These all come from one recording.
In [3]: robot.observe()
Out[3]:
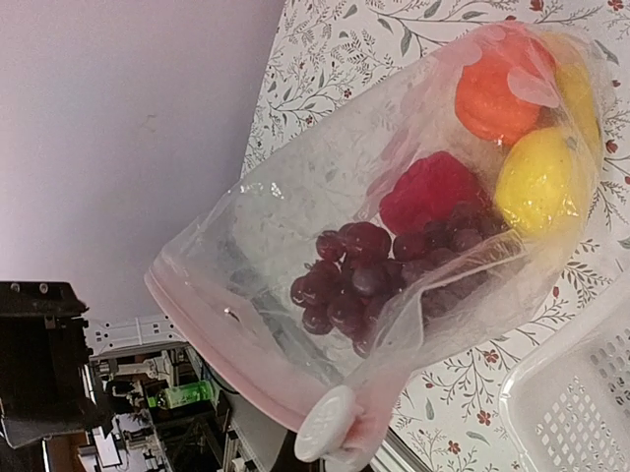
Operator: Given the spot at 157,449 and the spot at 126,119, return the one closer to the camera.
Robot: the spot at 126,119
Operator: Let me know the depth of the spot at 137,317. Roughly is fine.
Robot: 0.76 m
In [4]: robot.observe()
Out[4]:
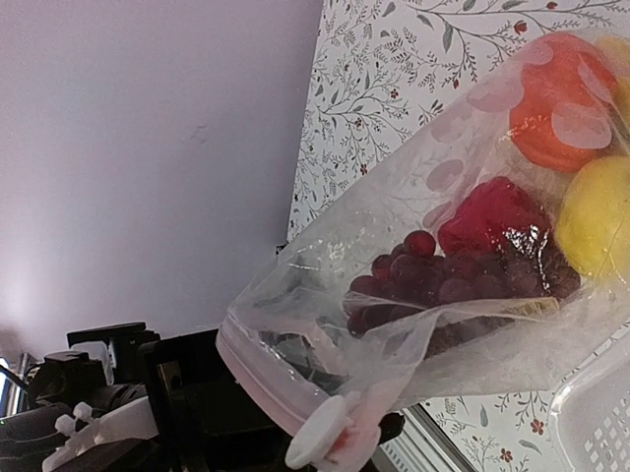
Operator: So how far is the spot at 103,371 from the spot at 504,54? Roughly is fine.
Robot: 0.45 m
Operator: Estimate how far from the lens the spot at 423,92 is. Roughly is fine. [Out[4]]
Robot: 0.37 m
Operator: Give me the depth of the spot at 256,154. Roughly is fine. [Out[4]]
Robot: 0.71 m
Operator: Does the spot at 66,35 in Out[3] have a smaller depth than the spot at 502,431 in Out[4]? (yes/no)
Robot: no
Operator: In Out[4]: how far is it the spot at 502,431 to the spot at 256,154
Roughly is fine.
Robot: 0.66 m
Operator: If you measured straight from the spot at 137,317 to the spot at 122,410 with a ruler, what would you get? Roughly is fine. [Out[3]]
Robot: 3.26 m
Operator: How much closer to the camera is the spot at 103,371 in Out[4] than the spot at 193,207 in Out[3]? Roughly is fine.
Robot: 0.53 m
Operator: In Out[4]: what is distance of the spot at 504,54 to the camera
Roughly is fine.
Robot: 0.27 m
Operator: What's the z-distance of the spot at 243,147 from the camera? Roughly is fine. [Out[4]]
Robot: 0.69 m
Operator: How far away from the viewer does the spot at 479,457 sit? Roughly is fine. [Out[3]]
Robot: 0.29 m
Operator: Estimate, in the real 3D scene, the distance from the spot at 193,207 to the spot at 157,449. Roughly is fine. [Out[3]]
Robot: 3.38 m
